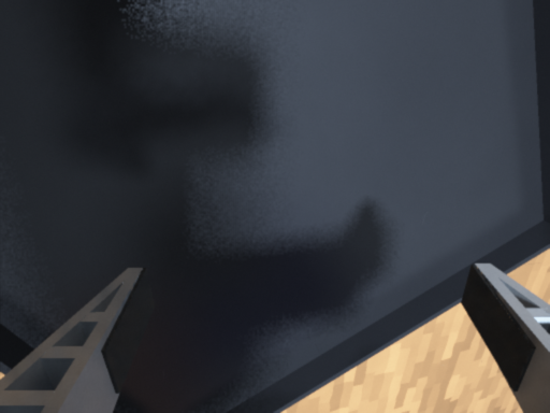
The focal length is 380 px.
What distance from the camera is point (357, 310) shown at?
233 mm

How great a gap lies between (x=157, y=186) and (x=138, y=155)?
0.051 feet

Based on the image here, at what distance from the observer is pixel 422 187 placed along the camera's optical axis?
206 millimetres

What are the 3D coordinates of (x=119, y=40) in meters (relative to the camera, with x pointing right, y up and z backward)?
(-0.055, 0.058, -0.134)

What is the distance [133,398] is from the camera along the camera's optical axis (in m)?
0.21

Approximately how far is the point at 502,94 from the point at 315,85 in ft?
0.34

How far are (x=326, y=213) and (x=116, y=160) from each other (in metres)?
0.10

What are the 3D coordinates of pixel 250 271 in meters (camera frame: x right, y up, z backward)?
(-0.012, -0.033, -0.195)

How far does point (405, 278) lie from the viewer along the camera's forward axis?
233 millimetres

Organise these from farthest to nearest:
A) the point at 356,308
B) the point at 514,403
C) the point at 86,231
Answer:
the point at 514,403
the point at 356,308
the point at 86,231

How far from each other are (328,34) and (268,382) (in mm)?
198

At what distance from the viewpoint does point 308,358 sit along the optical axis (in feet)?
0.78

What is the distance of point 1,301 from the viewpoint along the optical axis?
16.3cm

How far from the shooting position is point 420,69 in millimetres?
174

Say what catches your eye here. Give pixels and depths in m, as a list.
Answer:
- tray (265, 179): 0.175 m

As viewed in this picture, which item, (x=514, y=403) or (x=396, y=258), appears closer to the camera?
(x=396, y=258)

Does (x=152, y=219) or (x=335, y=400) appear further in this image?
(x=335, y=400)

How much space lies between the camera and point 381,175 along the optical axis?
7.64 inches
